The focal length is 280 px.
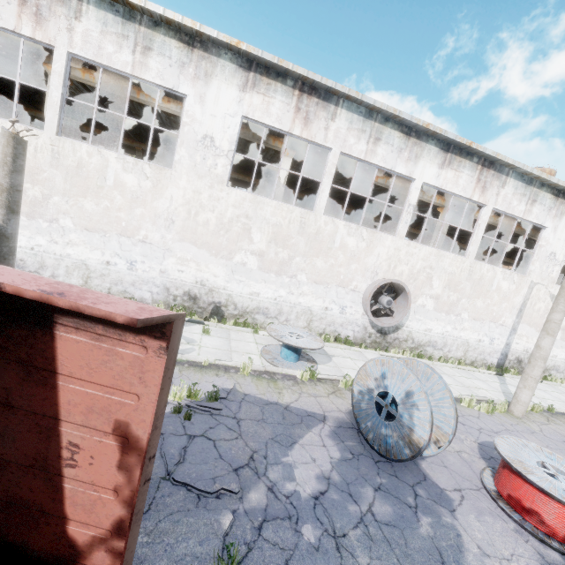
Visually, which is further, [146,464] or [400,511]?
[400,511]

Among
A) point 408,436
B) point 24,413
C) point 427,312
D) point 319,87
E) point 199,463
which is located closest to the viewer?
point 24,413

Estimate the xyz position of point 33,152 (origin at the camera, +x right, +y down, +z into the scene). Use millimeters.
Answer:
(-8275, -4336, 9406)

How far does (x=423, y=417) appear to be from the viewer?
543 cm

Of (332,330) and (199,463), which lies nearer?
(199,463)

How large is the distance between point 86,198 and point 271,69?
8.14 meters

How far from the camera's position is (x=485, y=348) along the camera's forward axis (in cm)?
1523

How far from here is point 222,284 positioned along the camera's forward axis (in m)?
11.6

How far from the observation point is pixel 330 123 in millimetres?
11219

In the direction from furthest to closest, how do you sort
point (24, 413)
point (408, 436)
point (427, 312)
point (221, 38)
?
point (427, 312) > point (221, 38) > point (408, 436) > point (24, 413)

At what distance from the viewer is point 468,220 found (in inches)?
966

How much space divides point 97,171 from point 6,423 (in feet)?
32.2

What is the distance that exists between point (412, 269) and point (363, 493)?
10.5 meters

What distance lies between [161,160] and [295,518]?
29113mm

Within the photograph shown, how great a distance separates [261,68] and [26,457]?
12.3 meters

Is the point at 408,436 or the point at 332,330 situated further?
the point at 332,330

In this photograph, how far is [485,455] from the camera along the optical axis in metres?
7.23

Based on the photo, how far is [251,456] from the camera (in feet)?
17.0

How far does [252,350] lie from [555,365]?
18.6 meters

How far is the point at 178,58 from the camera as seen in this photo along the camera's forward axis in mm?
9734

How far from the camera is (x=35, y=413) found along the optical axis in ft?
8.25

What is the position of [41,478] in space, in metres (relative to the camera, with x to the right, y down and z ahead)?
(-2.22, 1.80, 2.60)

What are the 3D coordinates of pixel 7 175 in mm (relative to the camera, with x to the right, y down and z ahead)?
(-5365, -2093, 5512)
